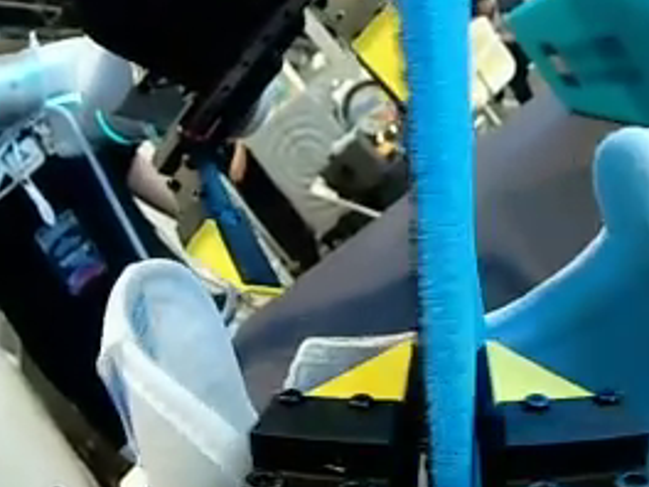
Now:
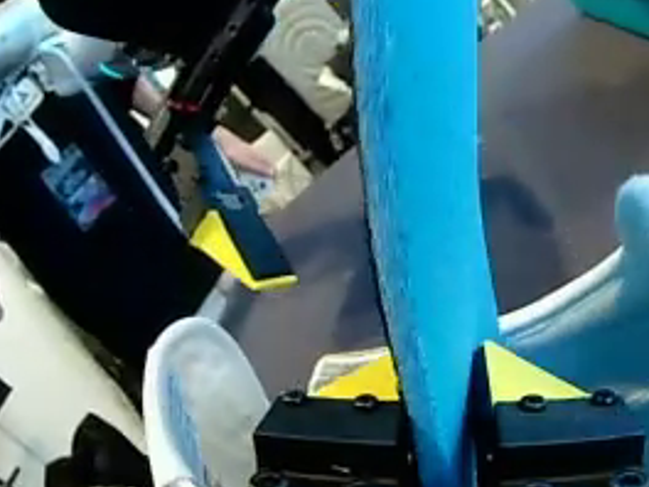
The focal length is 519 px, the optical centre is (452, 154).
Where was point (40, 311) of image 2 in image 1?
[17, 386]
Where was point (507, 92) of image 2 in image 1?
[496, 184]
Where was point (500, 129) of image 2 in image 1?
[492, 213]
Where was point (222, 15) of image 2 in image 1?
[237, 52]
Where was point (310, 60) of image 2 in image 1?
[304, 168]
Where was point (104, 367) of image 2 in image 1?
[76, 449]
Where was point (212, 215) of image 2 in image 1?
[209, 223]
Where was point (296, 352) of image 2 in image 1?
hidden
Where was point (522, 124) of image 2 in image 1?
[510, 210]
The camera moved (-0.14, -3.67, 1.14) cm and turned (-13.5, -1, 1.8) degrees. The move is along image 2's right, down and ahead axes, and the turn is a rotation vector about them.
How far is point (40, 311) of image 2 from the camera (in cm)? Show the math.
Same point in image 1: (17, 386)
Lens distortion: too large to triangulate
Estimated depth ≈ 218.1 cm
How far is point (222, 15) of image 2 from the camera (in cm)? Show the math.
Same point in image 1: (237, 52)
Lens distortion: too large to triangulate
Estimated depth ≈ 19.6 cm
